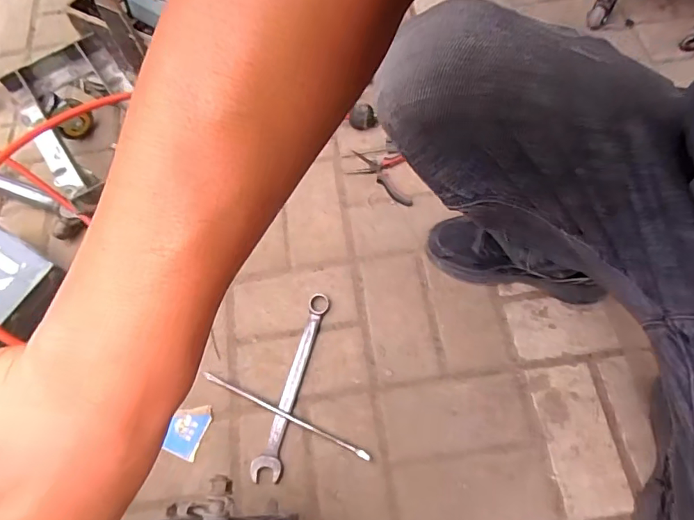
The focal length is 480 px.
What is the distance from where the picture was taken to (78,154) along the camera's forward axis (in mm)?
851

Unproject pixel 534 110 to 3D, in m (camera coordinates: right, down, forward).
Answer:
(0.134, -0.107, 0.343)

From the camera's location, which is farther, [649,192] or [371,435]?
[371,435]

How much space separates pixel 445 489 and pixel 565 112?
47.2 cm

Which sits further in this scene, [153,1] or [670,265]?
[153,1]

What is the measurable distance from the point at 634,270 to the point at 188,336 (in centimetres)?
36.5

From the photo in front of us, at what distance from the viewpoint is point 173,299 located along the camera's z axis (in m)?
0.164

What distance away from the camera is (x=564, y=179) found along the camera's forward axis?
36.3 cm

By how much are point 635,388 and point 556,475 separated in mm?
159

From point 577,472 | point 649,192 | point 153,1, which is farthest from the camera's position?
point 153,1

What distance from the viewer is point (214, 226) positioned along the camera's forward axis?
16.7 cm

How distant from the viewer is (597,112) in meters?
0.353

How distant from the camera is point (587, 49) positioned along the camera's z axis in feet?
1.193

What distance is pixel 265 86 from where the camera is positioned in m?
0.161

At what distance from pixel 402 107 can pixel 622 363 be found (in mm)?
517

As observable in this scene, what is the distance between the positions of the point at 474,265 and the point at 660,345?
0.301 meters

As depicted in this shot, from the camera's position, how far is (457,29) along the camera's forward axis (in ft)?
1.077

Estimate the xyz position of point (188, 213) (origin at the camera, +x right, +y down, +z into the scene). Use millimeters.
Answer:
(-54, -16, 163)

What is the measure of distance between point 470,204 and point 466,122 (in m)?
0.075

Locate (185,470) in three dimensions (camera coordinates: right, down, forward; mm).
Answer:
(-213, 278, 634)

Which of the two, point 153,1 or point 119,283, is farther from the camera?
point 153,1

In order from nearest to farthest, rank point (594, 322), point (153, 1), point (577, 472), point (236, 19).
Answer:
point (236, 19)
point (577, 472)
point (594, 322)
point (153, 1)

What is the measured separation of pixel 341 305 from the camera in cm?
71.9
